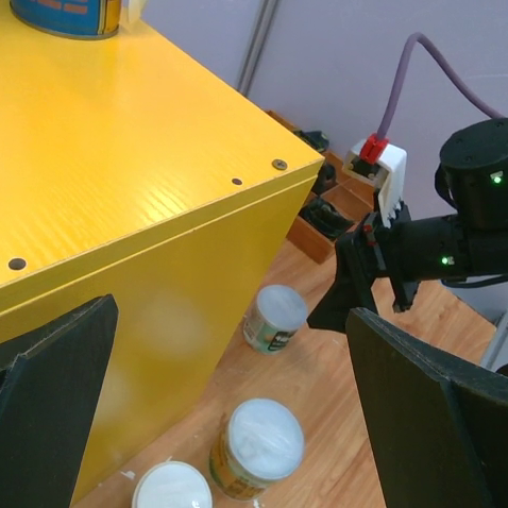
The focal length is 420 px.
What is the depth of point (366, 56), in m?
0.778
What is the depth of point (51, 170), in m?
0.163
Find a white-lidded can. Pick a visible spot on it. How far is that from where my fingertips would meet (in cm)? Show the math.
Where the fingertips would meet: at (229, 310), depth ≈ 14.9 cm
White-lidded can: at (172, 486), depth ≈ 34.7 cm
Ahead = object depth - fingertip depth = 34.7 - 14.9 = 19.8 cm
Right of the fingertips ≈ -4.9 cm
Down from the fingertips ≈ 17.3 cm
Straight-line distance = √(ahead² + right² + down²) = √(19.8² + (-4.9)² + 17.3²) = 26.7 cm
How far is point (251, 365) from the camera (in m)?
0.538
